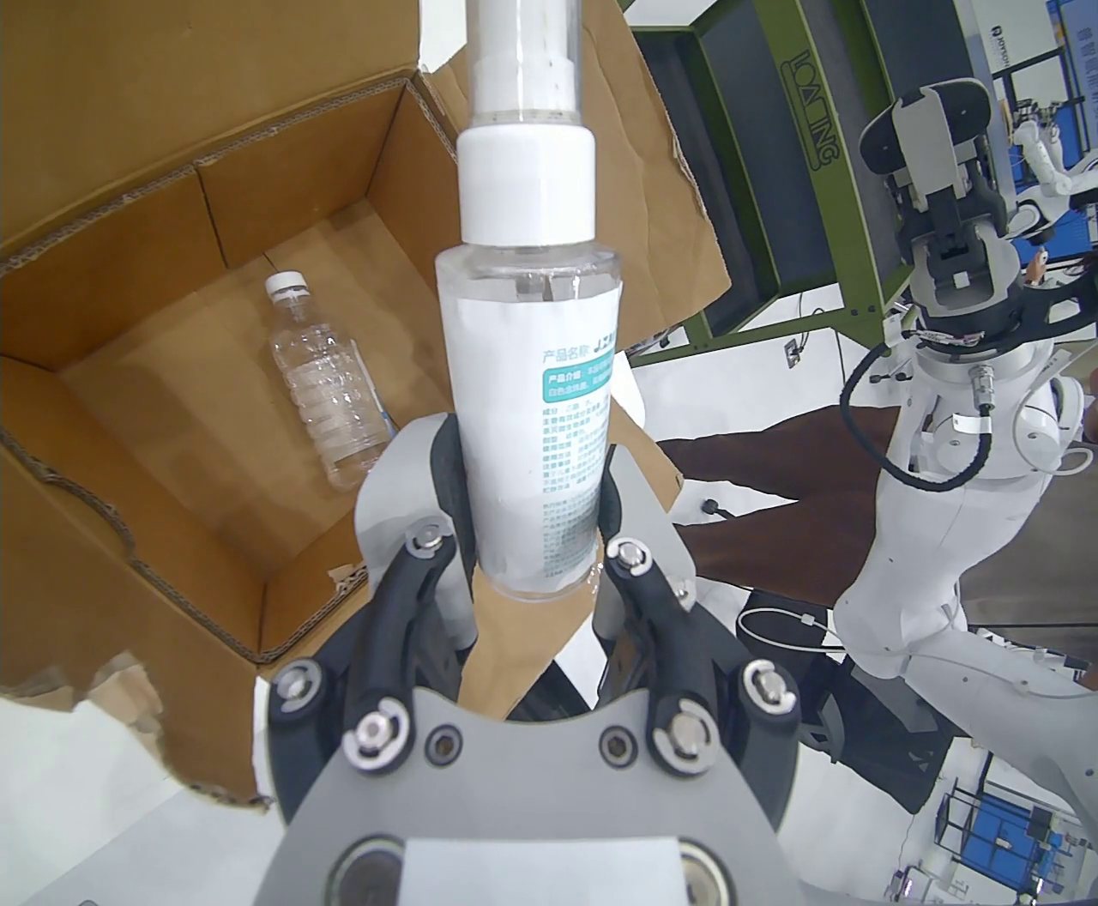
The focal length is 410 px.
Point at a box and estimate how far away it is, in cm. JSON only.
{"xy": [128, 214], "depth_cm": 19.1}
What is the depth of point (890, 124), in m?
0.187
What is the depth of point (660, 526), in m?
0.100
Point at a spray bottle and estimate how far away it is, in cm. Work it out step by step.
Pixel: (533, 386)
Endpoints: (439, 299), (619, 299)
Size in pixels = 619 - 439 = 180 px
Real size ≈ 3.7 cm
Depth = focal length * real size / size in pixels = 410 * 3.7 / 180 = 8.4 cm
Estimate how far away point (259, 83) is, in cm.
19.2
